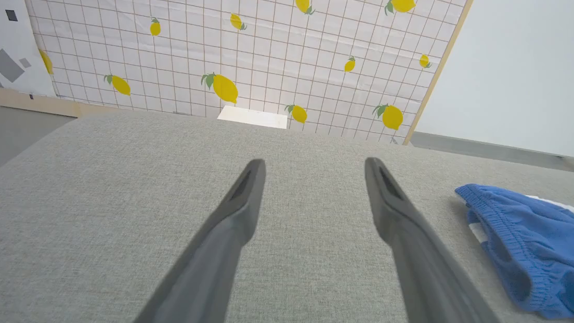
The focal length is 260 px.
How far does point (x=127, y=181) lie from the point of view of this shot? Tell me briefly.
It's about 0.250 m away.

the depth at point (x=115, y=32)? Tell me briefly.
The depth is 0.738 m.

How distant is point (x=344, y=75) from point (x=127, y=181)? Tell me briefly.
Somewhere around 0.703 m.

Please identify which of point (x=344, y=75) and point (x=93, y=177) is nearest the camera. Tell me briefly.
Should be point (x=93, y=177).

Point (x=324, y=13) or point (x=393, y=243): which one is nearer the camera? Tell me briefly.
point (x=393, y=243)

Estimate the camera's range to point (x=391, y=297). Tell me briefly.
Maybe 0.184 m.

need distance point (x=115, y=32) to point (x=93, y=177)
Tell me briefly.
Approximately 0.702 m.

